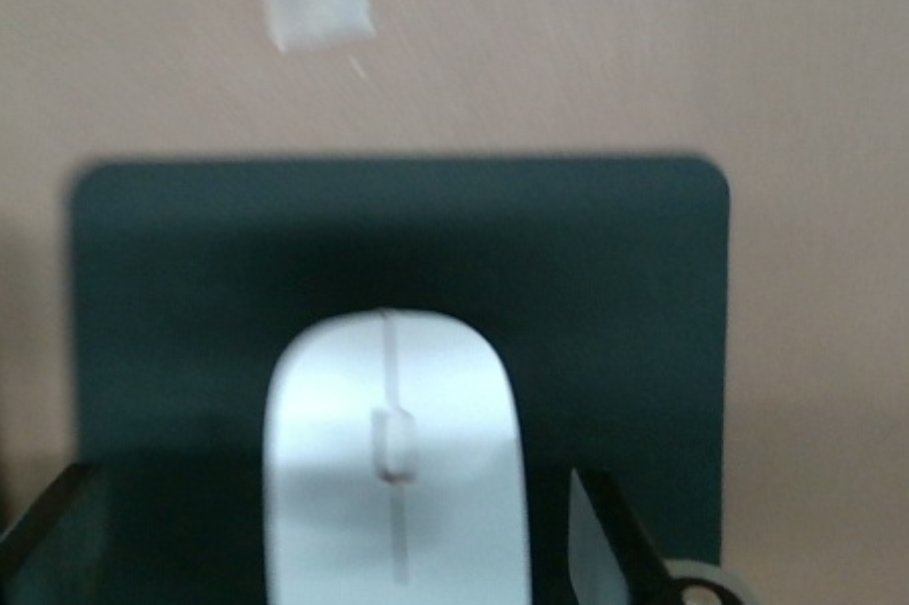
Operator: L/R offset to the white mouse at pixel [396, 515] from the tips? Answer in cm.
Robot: 1.1 cm to the right.
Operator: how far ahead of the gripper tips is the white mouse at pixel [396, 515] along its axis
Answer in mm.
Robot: 15 mm.
